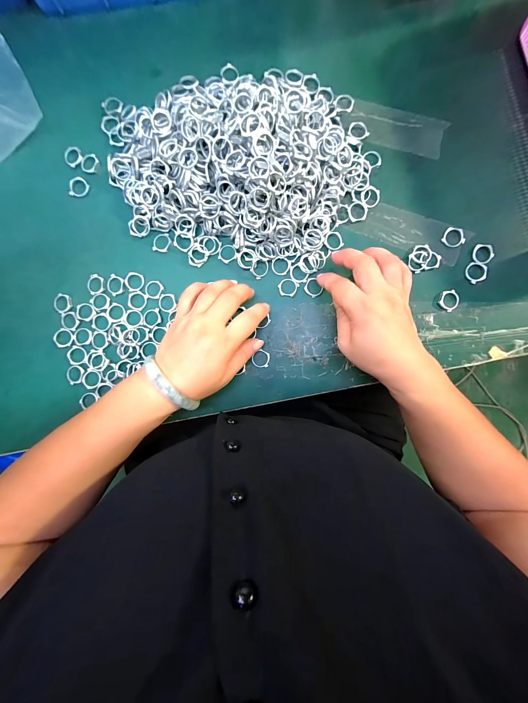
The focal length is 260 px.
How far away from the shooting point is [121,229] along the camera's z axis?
0.304 metres

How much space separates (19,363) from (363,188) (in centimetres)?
44.9

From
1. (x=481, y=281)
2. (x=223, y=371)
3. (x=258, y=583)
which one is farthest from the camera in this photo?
(x=481, y=281)

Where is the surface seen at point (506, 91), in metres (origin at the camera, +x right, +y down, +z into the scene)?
(0.271, -0.290, 0.285)

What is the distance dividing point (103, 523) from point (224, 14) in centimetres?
54.0

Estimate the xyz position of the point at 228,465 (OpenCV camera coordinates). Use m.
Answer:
(-0.026, 0.084, 0.188)

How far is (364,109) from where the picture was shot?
0.954 feet

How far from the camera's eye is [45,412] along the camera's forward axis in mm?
304

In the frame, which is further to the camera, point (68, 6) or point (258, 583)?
point (68, 6)

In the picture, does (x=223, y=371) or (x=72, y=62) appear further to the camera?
(x=72, y=62)

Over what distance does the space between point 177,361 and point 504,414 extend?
130.8 centimetres

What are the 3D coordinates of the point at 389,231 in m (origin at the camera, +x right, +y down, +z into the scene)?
(0.143, -0.137, 0.291)

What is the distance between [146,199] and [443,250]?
33.8cm

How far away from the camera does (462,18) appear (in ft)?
0.931

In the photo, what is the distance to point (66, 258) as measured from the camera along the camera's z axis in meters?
0.306

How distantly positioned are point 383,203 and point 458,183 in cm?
8.4

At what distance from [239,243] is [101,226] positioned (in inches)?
6.78

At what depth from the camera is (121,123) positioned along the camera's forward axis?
0.299 m

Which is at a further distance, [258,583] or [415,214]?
[415,214]

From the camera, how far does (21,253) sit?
0.998 ft

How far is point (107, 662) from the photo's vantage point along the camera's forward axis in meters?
0.129

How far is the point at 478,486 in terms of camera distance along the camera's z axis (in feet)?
0.782

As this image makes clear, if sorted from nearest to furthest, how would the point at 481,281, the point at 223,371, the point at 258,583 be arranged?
1. the point at 258,583
2. the point at 223,371
3. the point at 481,281
